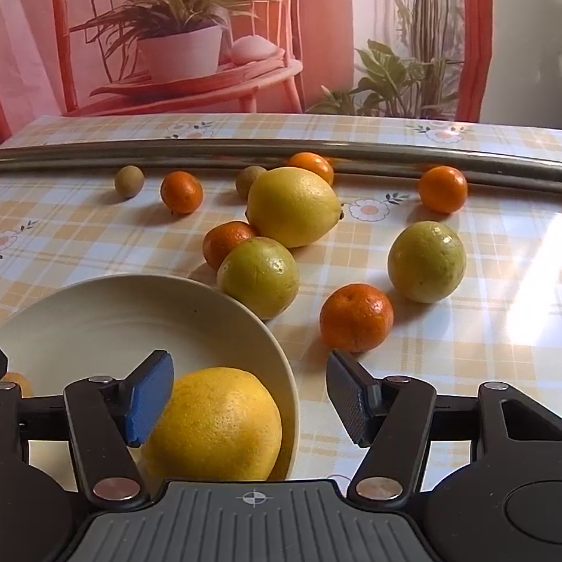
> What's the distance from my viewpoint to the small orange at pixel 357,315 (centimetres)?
approx. 22.4 centimetres
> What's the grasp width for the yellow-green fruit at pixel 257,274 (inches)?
approx. 1.8 inches
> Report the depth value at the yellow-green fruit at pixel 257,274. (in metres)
approx. 0.245 metres
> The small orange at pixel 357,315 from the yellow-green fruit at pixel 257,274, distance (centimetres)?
approx. 5.9 centimetres
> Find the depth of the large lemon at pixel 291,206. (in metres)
approx. 0.283 metres
